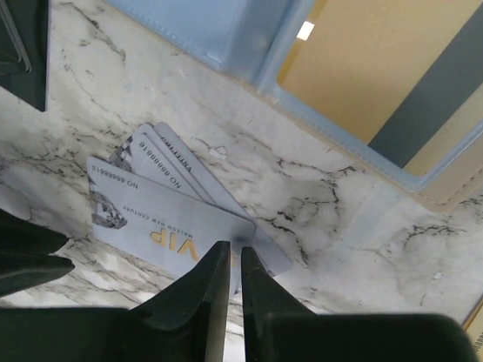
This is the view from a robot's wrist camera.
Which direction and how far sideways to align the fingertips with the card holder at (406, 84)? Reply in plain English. It's 50 millimeters right.
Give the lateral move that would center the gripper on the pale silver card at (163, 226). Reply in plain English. Best guess: 36 millimeters left.
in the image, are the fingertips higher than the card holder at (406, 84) No.
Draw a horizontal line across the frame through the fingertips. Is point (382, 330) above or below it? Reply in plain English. In the frame, point (382, 330) is below the fingertips.
